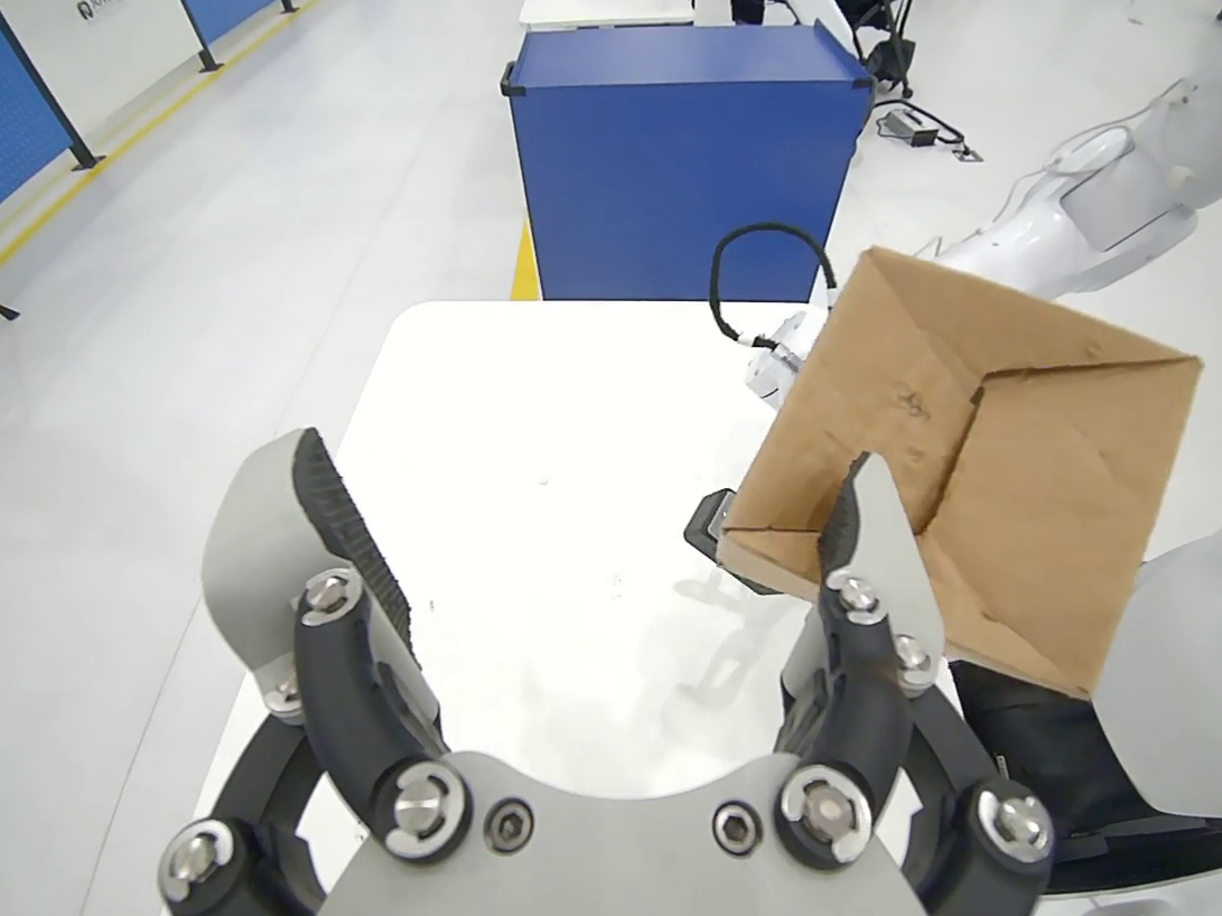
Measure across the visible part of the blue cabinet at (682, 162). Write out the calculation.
Actual span ≈ 61.9 cm
Edge pixels: (519, 162), (849, 162)
Span in pixels = 849 - 519 = 330 px
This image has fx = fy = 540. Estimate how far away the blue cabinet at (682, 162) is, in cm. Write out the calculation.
Depth = focal length × actual span / span in pixels = 540 × 61.9 / 330 = 101.3 cm
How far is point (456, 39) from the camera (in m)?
3.487
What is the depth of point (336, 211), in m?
2.203
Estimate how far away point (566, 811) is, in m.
0.062
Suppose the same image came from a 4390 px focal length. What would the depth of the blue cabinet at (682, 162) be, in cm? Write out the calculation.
Depth = focal length × actual span / span in pixels = 4390 × 61.9 / 330 = 823.5 cm
